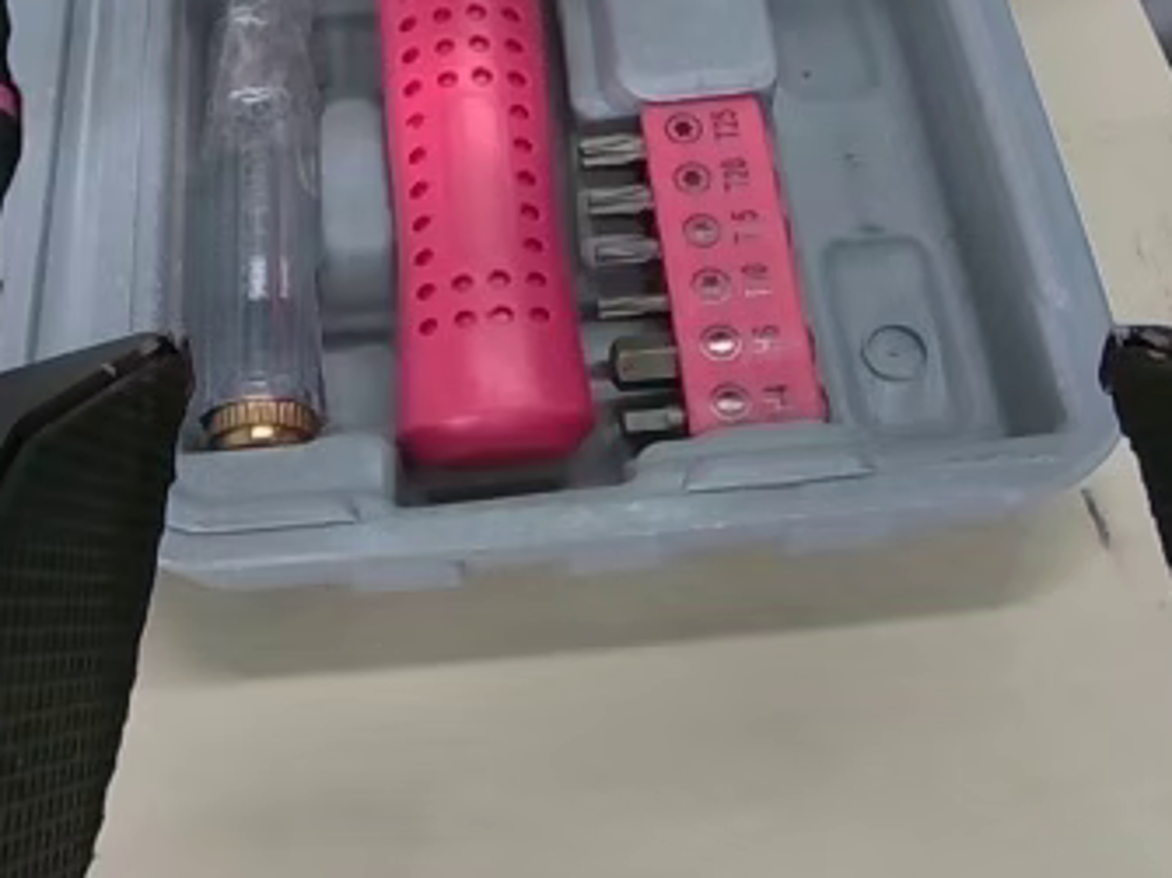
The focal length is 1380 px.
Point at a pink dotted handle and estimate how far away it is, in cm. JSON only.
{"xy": [484, 309], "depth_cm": 16.7}
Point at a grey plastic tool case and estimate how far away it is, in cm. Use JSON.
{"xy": [956, 316], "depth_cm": 17.7}
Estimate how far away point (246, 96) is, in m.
0.191
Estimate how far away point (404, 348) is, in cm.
16.9
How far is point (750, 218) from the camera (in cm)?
17.6
